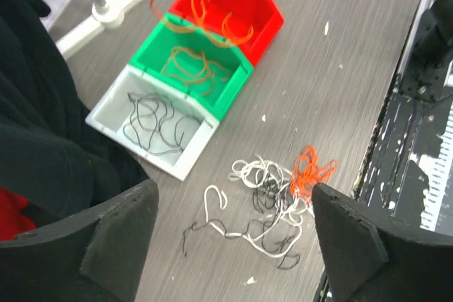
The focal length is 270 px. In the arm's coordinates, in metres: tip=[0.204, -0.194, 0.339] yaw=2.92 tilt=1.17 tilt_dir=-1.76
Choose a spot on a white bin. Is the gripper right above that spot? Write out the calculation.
White bin: at (163, 143)
Going straight down, the gripper lands at: (252, 219)
Gap right in the picture ≈ -0.160 m
Gap up in the picture ≈ 0.136 m
Picture right, in the arm's axes = (cos(yaw), sin(yaw)) = (cos(2.92), sin(2.92)) = (-0.976, 0.220)
Picture up, in the arm's axes = (-sin(yaw), cos(yaw)) = (-0.220, -0.976)
Move = gap right * picture right + gap up * picture up = -0.160 * (-0.976, 0.220) + 0.136 * (-0.220, -0.976) = (0.126, -0.168) m
Goal = tip + move = (0.204, -0.194) + (0.126, -0.168) = (0.330, -0.362) m
Distance to move = sqrt(0.126^2 + (-0.168)^2) = 0.210 m
Lined up (within 0.02 m)? 0.210 >= 0.02, so no
